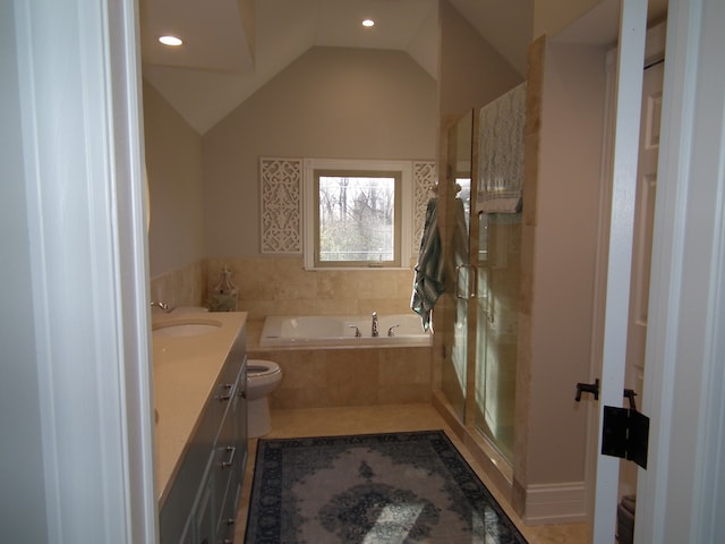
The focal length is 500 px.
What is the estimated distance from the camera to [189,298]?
3.78 metres

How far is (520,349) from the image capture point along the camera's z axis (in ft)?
7.61

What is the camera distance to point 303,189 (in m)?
4.74

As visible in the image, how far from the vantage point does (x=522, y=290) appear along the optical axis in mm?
2271

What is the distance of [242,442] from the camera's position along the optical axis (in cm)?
256

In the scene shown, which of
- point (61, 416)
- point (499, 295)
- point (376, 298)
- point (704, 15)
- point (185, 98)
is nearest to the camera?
point (61, 416)

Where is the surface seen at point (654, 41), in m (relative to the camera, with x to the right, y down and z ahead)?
(1.03, -0.82, 1.75)

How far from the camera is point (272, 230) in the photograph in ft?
15.6

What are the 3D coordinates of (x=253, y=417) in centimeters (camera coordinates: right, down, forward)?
(-72, 96, 328)

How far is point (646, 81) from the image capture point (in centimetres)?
187

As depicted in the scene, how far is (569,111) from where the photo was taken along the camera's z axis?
2.11 meters

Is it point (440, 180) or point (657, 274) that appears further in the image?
point (440, 180)

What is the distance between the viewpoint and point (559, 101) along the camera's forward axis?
2.10 m

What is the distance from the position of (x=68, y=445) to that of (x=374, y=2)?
12.6ft

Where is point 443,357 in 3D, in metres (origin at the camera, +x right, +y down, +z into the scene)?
(0.62, 0.66, 3.80)

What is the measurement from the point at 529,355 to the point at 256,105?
352cm

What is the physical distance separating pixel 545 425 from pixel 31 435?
2150mm

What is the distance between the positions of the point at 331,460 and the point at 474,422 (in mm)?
939

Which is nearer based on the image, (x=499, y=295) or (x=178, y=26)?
(x=178, y=26)

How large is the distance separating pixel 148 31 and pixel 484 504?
265 centimetres

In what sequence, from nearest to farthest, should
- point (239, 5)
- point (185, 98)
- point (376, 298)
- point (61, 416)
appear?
point (61, 416) → point (239, 5) → point (185, 98) → point (376, 298)

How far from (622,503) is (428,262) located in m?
2.22
